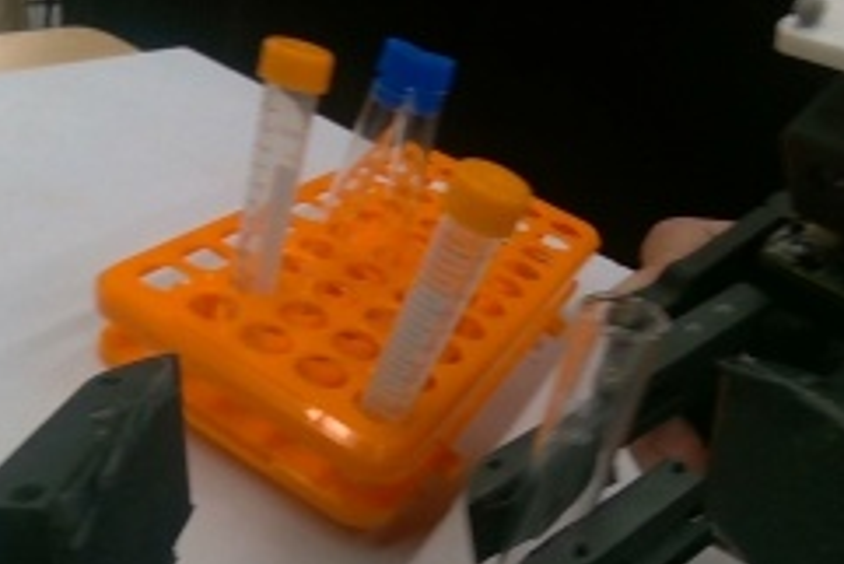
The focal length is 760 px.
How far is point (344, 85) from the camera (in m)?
1.22
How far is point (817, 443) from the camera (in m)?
0.08
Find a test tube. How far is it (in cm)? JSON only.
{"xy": [295, 64], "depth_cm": 22.7}
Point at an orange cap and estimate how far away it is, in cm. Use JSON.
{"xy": [488, 197], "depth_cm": 18.7}
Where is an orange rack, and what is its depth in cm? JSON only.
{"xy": [281, 348], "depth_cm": 25.8}
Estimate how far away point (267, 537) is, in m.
0.25
